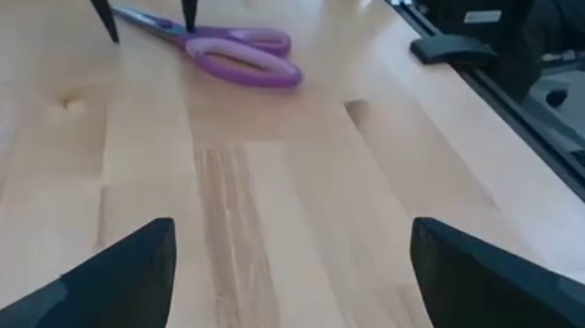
Query: sideways offset the purple-handled scissors located at <257, 45> vs gripper
Measure in centimeters. Leave out the unit. Count right as positive.
Result: -0.8
Query: The purple-handled scissors located at <257, 45>: still ahead of the fingertips after they advance 60cm in the direction they face? (yes/no)
Result: No
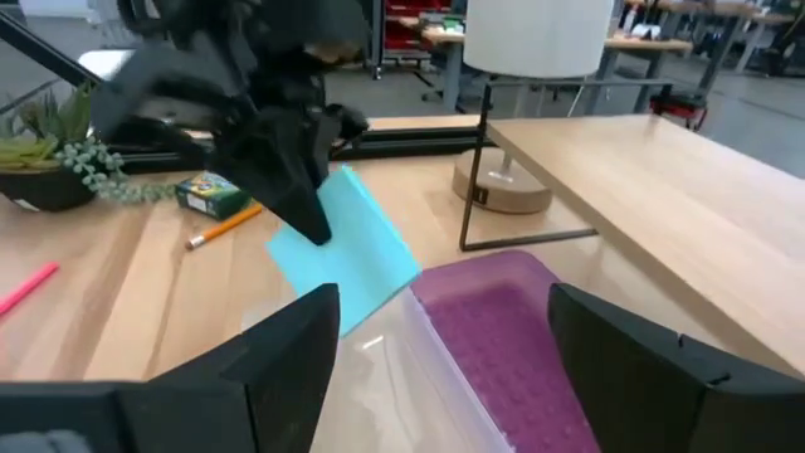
Query: sideways offset the pencil located at <196, 240> vs gripper
Measure in centimeters. Leave out the unit. Use signs: + is right.
Result: -22.8
Query: The pencil located at <196, 240>: still ahead of the fingertips after they advance 40cm in the direction they face? (yes/no)
Result: No
